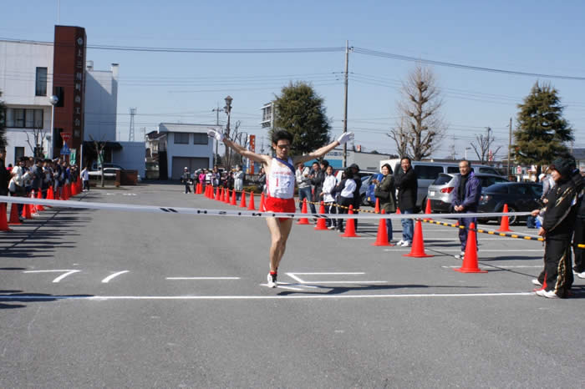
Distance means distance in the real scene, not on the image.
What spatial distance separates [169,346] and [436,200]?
712 inches

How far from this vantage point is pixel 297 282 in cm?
872

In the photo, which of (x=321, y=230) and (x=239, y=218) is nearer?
(x=321, y=230)

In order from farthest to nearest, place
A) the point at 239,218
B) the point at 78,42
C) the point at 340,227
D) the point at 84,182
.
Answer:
the point at 78,42 > the point at 84,182 > the point at 239,218 > the point at 340,227

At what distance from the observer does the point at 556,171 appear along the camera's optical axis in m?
7.85

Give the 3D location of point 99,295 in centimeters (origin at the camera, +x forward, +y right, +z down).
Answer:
(744, -222, 117)

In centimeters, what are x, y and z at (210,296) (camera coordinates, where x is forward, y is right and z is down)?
(751, -96, 119)

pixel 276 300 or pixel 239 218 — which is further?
pixel 239 218

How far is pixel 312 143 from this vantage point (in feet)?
197

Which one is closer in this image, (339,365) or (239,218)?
(339,365)

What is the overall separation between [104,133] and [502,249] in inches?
2626

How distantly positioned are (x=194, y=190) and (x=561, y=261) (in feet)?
132

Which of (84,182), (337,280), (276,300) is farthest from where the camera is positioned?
(84,182)

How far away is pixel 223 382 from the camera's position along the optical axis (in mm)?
4449

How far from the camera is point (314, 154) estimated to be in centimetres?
823

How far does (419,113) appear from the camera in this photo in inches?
1914

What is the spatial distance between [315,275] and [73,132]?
5221cm

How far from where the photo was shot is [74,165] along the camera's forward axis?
38688 millimetres

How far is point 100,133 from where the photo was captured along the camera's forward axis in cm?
7412

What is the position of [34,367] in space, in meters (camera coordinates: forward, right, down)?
(4.71, -1.88, 1.27)

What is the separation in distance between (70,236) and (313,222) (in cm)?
771

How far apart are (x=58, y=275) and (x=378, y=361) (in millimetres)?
5431

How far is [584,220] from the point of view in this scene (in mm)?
9688
